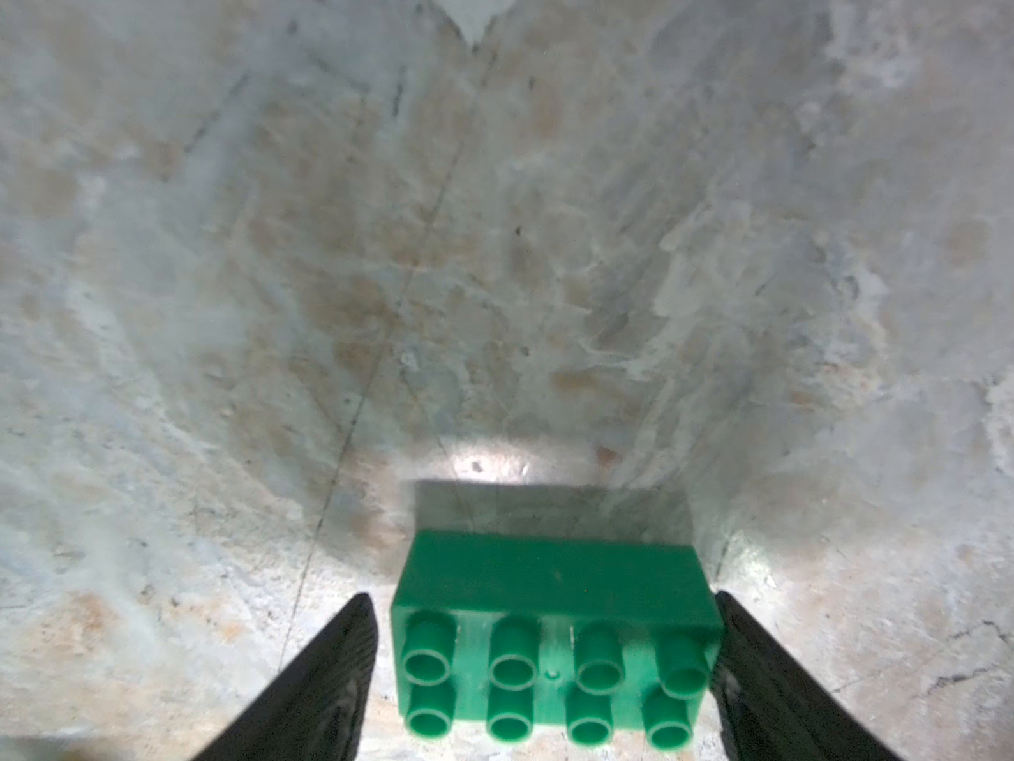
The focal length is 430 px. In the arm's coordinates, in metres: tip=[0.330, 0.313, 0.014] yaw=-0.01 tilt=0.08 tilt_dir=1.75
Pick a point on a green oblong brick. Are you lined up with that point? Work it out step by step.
Green oblong brick: pixel (551, 657)
Spot straight below the gripper: (535, 618)
Offset right in the picture ≈ 0.003 m
Offset up in the picture ≈ 0.003 m
Picture right, in the arm's axes = (cos(yaw), sin(yaw)) = (cos(-0.01), sin(-0.01)) = (1.000, -0.010)
Picture up, in the arm's axes = (-sin(yaw), cos(yaw)) = (0.010, 1.000)
Move = offset right · picture right + offset up · picture up = 0.003 · (1.000, -0.010) + 0.003 · (0.010, 1.000) = (0.003, 0.003) m
Target = tip + move = (0.330, 0.313) + (0.003, 0.003) = (0.333, 0.316) m
Length of the move = √(0.003² + 0.003²) = 0.004 m
Lined up (within 0.02 m)? 0.004 < 0.02, so yes
